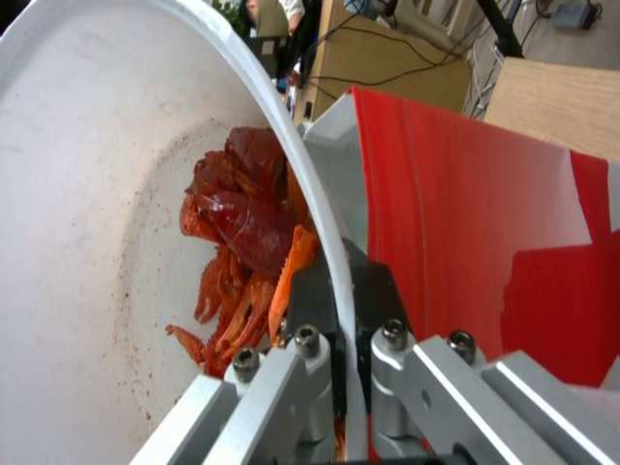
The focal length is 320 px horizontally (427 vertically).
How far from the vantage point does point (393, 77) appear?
1484mm

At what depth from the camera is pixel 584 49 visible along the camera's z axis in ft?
3.566

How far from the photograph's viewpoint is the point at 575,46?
111.5 centimetres

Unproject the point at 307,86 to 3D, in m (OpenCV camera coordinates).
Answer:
(-0.008, -0.533, 1.524)

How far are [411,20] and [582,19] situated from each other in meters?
0.645

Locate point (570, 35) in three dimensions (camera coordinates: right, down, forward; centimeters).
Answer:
(94.5, -53.9, 113.4)

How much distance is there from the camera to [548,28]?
1.208m

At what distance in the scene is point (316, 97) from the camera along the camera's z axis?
142.2 centimetres

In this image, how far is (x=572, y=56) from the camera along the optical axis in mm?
1119

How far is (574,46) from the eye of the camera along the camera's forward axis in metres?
1.119

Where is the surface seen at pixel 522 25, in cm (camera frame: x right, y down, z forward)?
(88.6, -64.9, 130.1)

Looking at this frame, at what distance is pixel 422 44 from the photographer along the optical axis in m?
1.484

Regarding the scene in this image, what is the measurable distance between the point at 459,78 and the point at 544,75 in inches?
52.45

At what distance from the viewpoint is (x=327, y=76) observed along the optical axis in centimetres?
141.5
